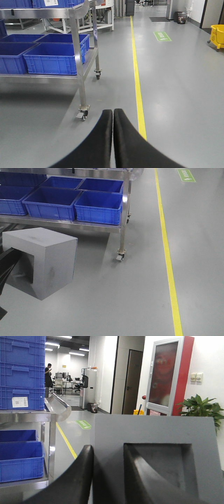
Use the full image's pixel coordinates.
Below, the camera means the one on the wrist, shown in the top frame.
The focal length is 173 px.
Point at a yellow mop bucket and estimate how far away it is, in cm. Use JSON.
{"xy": [217, 35], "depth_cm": 280.4}
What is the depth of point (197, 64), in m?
2.41
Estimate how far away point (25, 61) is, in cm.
140.2
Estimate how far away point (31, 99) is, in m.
1.76
